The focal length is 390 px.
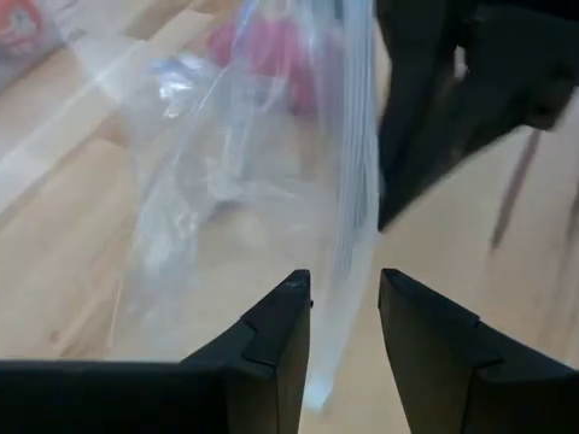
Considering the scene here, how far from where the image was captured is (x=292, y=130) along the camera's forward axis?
26.0cm

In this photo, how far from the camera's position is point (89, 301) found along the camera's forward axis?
206mm

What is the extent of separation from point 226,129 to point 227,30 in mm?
124

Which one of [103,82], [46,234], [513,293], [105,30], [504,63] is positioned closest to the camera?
[504,63]

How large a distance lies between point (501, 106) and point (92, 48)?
1.170 ft

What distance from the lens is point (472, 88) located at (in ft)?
0.388

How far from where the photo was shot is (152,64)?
32.5cm

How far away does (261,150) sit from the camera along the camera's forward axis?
254 millimetres

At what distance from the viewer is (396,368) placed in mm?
88

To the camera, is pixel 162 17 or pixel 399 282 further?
pixel 162 17

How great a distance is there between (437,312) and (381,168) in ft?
0.227

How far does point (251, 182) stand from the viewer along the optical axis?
0.785 feet

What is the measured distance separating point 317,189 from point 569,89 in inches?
5.35

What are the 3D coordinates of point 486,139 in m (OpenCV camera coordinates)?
(0.070, -0.027, 0.136)

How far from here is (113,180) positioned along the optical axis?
255 mm

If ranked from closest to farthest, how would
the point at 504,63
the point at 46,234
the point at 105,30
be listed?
the point at 504,63
the point at 46,234
the point at 105,30

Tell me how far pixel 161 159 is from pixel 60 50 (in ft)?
0.633

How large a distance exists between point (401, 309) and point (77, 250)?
205mm

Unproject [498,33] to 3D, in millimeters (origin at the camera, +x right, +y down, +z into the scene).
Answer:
(60, -53, 110)

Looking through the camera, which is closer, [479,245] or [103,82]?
[479,245]

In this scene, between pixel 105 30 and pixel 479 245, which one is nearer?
pixel 479 245

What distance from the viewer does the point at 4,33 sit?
0.331 metres

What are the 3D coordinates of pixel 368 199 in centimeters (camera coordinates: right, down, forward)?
(2.7, -0.6, 13.5)
